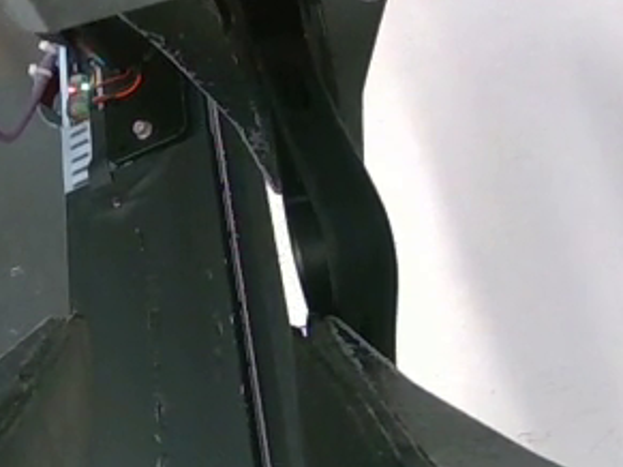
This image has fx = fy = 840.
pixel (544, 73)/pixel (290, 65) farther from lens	Pixel (544, 73).
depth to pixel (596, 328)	427mm.
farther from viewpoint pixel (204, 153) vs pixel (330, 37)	Pixel (204, 153).
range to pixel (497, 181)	474mm.
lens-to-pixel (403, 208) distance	492mm.
